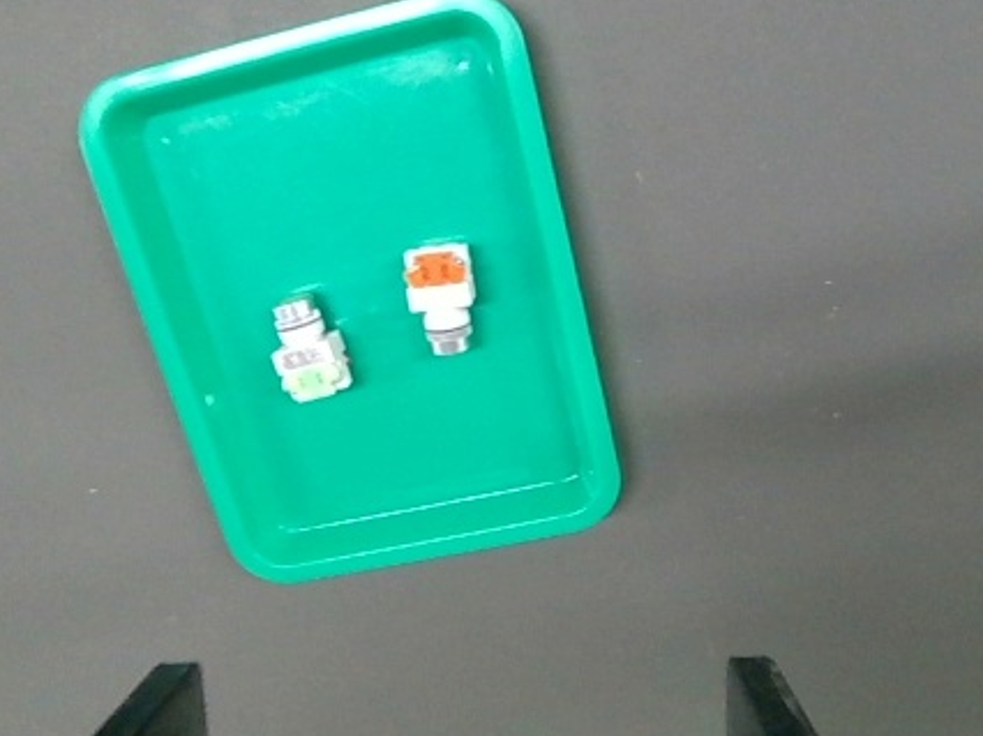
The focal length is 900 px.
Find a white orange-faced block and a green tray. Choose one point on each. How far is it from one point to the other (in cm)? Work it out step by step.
White orange-faced block: pixel (439, 268), depth ≈ 52.4 cm
Green tray: pixel (266, 169), depth ≈ 53.9 cm
Offset in the image plane ≈ 12.3 cm
Depth offset = 53.9 - 52.4 = 1.5 cm
Total distance = √(offset in the image plane² + depth offset²) = √(12.3² + 1.5²) = 12.4 cm
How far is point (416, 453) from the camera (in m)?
0.592
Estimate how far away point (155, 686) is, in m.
0.140
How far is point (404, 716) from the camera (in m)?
0.661
